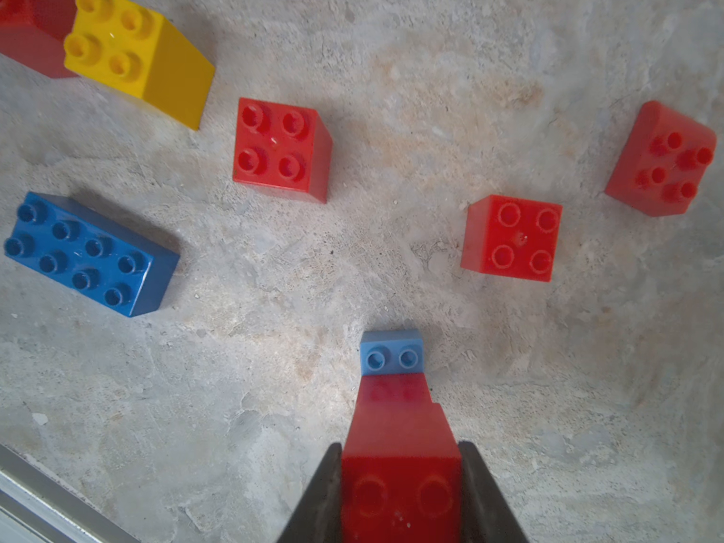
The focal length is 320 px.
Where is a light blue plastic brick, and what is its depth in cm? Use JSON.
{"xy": [390, 349], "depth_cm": 15.9}
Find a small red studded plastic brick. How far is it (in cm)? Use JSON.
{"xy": [513, 228], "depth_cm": 13.6}
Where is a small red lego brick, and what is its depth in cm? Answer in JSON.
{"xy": [669, 151], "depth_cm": 15.1}
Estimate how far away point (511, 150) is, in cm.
17.0
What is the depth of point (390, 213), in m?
0.171
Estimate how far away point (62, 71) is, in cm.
15.4
